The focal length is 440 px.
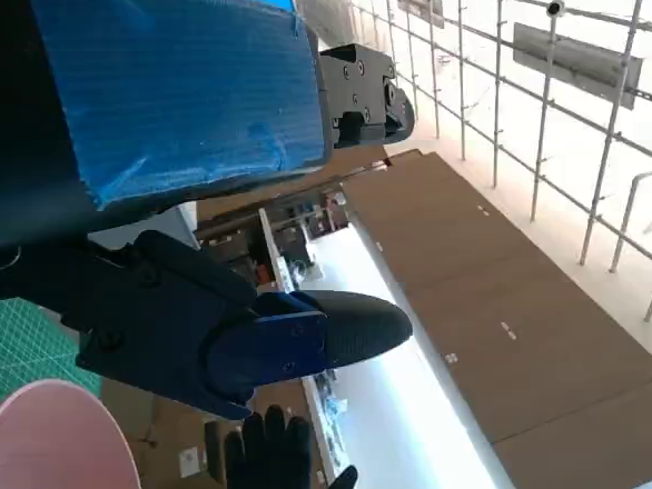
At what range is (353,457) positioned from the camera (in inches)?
85.89

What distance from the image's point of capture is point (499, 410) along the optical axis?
185.7 cm

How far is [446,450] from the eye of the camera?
2.091m

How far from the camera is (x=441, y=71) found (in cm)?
438.2

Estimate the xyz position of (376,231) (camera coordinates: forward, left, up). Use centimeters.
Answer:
(305.7, -35.5, 8.9)

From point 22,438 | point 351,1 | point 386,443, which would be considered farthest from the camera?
point 351,1

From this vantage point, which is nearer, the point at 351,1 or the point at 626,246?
the point at 626,246

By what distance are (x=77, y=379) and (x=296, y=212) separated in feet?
12.323

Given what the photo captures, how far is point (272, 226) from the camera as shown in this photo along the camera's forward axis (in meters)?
3.837

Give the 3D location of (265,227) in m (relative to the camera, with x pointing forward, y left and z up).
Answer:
(3.443, 0.474, 0.135)

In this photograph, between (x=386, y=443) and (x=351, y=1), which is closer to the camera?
(x=386, y=443)

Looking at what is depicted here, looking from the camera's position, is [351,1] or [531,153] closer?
[531,153]

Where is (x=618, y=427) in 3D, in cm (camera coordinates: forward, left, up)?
(168.1, -115.4, -72.3)

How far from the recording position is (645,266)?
2.685 metres

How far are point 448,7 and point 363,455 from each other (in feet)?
12.441

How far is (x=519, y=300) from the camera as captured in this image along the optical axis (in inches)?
90.24

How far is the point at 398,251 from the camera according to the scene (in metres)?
2.841

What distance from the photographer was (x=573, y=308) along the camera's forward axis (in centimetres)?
216.4

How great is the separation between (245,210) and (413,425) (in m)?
2.675

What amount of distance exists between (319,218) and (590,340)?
8.513ft

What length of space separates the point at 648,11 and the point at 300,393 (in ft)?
8.876

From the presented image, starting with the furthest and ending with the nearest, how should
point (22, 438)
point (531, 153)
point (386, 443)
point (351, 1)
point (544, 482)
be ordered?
1. point (351, 1)
2. point (531, 153)
3. point (386, 443)
4. point (544, 482)
5. point (22, 438)

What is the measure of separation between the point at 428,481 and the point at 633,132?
2307mm
